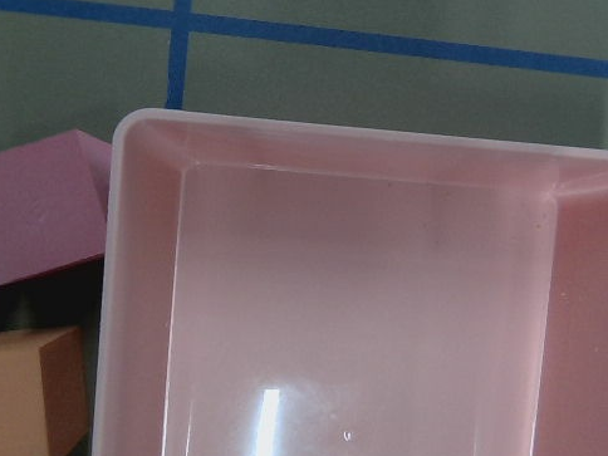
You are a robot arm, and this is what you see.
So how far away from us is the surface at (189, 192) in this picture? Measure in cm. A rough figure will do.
Approximately 34 centimeters.
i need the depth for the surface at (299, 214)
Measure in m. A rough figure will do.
The camera is 0.34 meters from the surface at (299, 214).
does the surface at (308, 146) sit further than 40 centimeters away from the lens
No
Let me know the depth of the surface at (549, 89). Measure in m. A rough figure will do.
Somewhere near 0.35 meters.
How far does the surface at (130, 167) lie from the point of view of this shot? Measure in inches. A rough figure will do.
It's roughly 10 inches from the lens.
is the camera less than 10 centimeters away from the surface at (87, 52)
No
